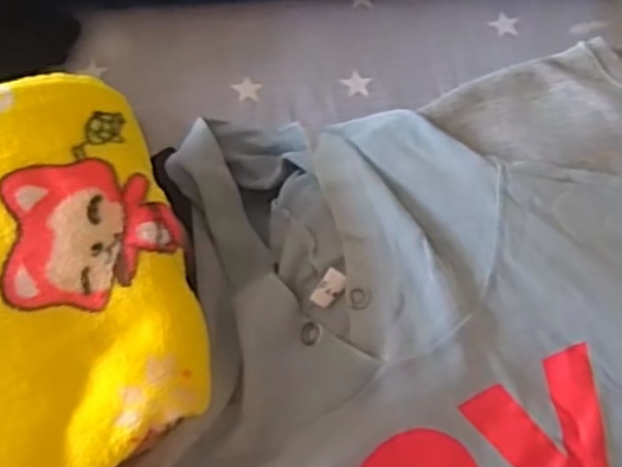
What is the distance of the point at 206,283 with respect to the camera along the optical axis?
610 mm

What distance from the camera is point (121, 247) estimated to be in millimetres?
497

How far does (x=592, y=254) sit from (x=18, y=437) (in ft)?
1.22

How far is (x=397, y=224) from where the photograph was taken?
0.54 metres

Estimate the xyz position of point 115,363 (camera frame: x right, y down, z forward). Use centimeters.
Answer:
(-11.2, 7.3, 47.3)

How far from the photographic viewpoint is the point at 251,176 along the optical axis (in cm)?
66.5

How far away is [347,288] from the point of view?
1.785ft

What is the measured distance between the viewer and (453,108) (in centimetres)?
57.6

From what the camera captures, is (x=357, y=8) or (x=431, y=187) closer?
(x=431, y=187)

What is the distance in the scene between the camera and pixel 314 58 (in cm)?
74.6

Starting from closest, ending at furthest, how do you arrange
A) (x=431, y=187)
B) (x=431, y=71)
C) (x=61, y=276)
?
(x=61, y=276) < (x=431, y=187) < (x=431, y=71)

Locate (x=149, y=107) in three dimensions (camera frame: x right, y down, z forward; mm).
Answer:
(-154, -124, 742)

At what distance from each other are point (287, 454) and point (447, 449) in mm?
100

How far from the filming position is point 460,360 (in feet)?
1.63

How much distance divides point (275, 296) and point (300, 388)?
0.06m

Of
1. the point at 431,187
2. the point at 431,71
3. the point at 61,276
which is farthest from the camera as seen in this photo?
the point at 431,71

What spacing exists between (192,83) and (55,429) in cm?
38.6

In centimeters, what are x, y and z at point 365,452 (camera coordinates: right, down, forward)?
(3.6, 13.2, 49.4)

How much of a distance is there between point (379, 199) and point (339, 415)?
5.81 inches

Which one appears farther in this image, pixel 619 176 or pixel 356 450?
pixel 619 176

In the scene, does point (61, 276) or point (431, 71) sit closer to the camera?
point (61, 276)

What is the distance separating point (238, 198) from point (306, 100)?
139mm

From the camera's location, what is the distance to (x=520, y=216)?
52.6 centimetres
